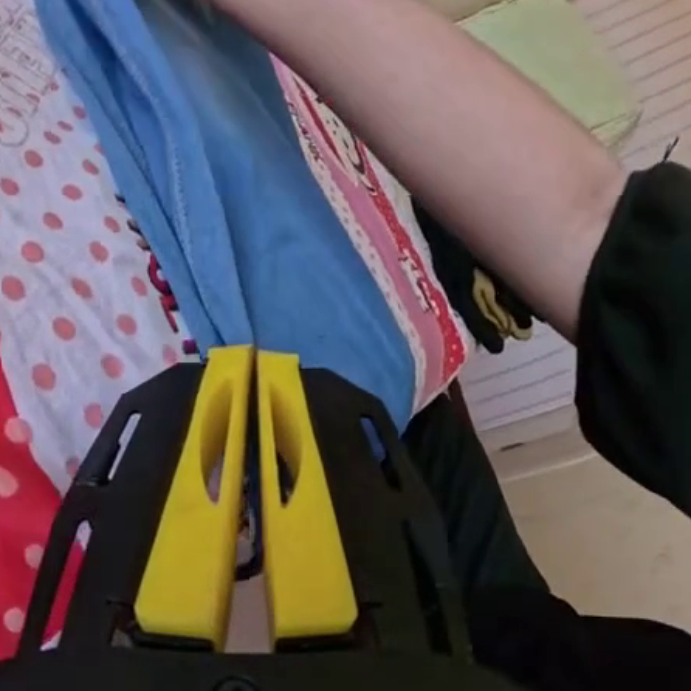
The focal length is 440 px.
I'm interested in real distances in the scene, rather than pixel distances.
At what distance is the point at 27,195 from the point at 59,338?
2.47 inches

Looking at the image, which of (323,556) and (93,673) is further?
(323,556)

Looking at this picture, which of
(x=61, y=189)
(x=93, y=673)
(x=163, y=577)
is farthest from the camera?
(x=61, y=189)

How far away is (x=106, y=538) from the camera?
63 millimetres

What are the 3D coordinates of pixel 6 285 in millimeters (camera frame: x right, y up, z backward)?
(-110, 21, -115)

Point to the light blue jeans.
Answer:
(189, 129)

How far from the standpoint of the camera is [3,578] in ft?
0.283

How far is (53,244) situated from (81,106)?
10.0cm

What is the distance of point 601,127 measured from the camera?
1834mm

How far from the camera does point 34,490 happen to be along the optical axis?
0.101 m

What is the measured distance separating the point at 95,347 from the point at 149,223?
7.3 cm

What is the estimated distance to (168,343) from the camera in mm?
174

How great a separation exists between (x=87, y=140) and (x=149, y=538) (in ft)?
0.646

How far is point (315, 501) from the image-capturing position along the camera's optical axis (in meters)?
0.079

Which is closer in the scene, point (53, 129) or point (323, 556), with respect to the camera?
point (323, 556)

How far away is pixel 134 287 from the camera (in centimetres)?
16.8

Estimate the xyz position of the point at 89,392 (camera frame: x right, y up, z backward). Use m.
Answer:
(-0.087, -0.016, -0.132)

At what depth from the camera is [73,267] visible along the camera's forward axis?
0.143 m
